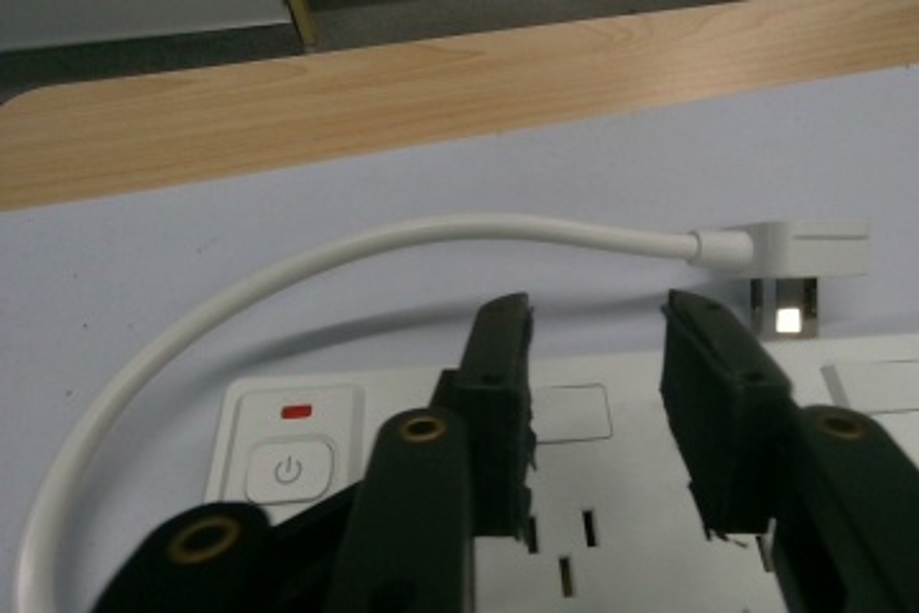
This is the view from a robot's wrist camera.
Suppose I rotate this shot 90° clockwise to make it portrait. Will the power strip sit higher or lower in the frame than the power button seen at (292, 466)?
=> Lower.
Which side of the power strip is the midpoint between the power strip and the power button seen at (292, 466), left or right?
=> Left.
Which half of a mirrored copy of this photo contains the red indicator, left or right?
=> Right.
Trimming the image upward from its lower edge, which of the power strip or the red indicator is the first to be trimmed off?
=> The power strip.
